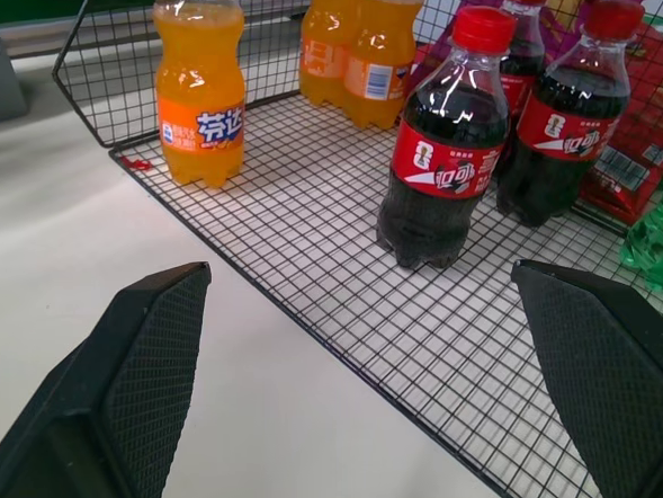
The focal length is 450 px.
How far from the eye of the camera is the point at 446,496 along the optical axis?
0.20m

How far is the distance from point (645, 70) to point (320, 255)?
0.30 metres

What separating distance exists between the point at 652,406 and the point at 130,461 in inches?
2.89

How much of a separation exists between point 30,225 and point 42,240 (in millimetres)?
19

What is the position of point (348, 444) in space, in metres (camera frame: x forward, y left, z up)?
(0.210, -0.008, -0.093)

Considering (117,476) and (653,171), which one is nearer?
(117,476)

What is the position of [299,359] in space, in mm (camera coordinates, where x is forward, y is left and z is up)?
(241, 17, -60)

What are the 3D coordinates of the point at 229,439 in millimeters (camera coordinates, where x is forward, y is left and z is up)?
(203, 47, -88)

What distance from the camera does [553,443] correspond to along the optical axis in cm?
22.4

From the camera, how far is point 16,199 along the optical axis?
0.30 meters

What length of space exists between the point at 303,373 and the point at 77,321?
0.13 m

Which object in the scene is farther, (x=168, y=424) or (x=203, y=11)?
(x=203, y=11)

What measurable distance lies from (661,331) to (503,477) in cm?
17.4

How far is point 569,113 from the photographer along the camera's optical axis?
291 millimetres

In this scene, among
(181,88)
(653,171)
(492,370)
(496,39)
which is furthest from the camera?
(653,171)

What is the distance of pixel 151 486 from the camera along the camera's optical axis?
0.07 metres

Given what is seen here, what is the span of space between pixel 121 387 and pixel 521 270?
0.255ft

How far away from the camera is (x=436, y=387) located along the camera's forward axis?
0.24 metres

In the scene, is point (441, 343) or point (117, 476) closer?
point (117, 476)

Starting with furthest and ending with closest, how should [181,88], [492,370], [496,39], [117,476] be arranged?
1. [181,88]
2. [492,370]
3. [496,39]
4. [117,476]

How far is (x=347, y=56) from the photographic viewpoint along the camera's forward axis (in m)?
0.42

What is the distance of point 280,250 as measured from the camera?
303mm

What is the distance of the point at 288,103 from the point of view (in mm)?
470
